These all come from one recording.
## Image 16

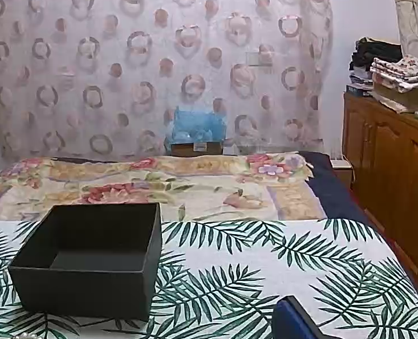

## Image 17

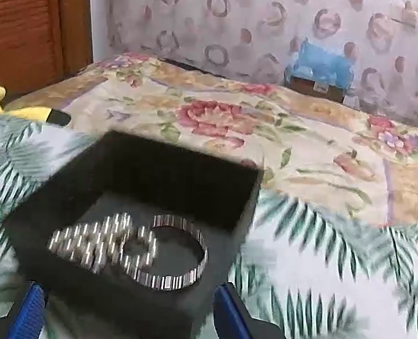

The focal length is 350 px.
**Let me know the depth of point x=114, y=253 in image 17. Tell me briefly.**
That's 23 centimetres.

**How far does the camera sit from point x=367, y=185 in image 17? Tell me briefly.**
Depth: 90 centimetres.

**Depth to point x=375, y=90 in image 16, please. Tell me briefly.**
That's 182 centimetres.

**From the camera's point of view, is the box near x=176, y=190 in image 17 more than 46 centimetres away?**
no

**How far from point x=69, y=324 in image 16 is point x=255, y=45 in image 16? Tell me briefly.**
About 207 centimetres, straight-line.

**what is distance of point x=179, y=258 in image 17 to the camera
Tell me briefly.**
Roughly 24 centimetres.

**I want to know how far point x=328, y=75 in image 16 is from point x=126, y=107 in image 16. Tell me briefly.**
That's roughly 133 centimetres.

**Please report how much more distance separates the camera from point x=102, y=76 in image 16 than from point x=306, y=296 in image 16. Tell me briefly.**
Point x=102, y=76 in image 16 is farther by 178 centimetres.

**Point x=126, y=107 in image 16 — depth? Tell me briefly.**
217 centimetres.

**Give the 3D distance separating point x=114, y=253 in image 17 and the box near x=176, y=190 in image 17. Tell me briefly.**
7 centimetres

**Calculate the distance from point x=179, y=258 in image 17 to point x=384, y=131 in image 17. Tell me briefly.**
It comes to 121 centimetres.

